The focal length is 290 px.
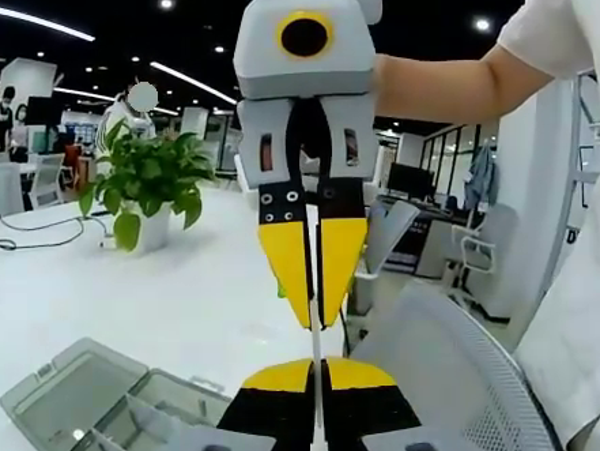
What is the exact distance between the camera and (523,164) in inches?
72.35

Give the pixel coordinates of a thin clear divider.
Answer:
(314, 339)

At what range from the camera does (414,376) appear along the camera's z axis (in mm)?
235

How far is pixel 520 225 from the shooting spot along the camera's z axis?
1763mm

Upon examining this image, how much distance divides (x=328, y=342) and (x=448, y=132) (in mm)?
5370

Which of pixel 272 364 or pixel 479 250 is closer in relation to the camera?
pixel 272 364

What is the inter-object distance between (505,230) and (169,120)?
550.9 centimetres

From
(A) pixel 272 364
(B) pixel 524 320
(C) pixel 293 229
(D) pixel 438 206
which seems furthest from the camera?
(D) pixel 438 206

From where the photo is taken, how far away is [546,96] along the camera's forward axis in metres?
1.50

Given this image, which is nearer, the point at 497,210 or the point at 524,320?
the point at 524,320

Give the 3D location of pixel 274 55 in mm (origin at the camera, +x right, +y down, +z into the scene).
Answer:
(-14, -85, 125)

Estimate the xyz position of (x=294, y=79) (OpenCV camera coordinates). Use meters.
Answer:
(-0.004, -0.078, 0.141)

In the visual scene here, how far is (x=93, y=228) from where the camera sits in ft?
2.32

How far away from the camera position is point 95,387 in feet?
0.66

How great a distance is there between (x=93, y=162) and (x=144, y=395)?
462.1 cm

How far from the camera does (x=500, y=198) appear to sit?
2161 millimetres

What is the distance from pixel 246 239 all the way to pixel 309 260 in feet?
2.56

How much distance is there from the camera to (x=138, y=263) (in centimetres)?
56.1
